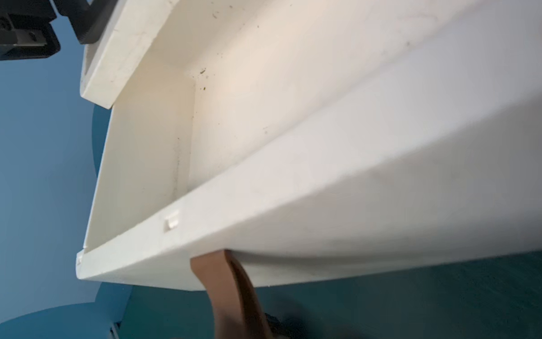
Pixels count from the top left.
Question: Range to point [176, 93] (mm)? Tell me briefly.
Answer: Depth: 242 millimetres.

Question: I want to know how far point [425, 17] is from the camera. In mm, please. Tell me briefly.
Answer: The depth is 138 millimetres.

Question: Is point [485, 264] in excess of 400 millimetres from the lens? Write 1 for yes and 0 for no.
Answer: 0

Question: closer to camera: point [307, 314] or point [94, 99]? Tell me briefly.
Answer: Point [94, 99].

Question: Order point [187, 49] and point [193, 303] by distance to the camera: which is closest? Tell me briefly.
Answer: Point [187, 49] is nearer.

